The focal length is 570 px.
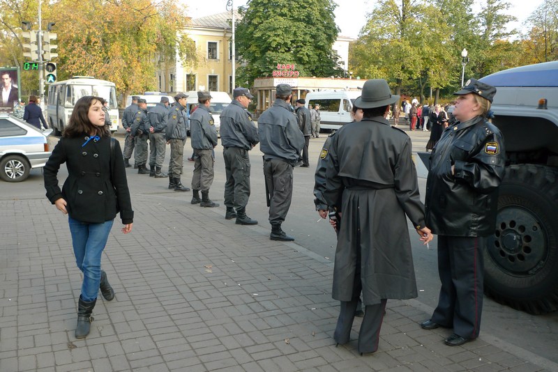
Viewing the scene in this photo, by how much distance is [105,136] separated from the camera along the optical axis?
4355 mm

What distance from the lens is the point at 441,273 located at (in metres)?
4.53

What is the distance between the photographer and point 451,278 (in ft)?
14.4

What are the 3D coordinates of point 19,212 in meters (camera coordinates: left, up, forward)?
(4.12, -0.43, 8.96)

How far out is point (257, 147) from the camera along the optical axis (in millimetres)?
23141

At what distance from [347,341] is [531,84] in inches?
112

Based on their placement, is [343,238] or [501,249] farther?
[501,249]

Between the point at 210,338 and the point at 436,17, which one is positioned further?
the point at 436,17

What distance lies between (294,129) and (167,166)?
998 cm

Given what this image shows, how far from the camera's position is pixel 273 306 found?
4.96m

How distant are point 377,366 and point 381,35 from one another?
43660mm

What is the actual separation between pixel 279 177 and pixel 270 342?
336 centimetres

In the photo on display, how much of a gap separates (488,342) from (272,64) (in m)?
47.4

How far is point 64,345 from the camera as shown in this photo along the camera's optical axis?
413 centimetres

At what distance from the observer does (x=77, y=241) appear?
14.5 ft

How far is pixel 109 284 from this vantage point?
16.7 feet

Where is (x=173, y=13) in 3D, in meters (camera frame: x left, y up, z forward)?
(5.82, 9.51, 31.14)

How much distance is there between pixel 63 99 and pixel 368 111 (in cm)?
2535

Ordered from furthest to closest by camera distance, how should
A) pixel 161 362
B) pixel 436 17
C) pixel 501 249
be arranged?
pixel 436 17 > pixel 501 249 > pixel 161 362

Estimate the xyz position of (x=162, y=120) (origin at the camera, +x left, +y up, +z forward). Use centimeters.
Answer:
(280, 156, 1353)

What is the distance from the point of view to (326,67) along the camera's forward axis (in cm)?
5247

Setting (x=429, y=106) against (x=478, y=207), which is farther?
(x=429, y=106)

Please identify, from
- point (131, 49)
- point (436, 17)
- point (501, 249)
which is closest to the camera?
point (501, 249)
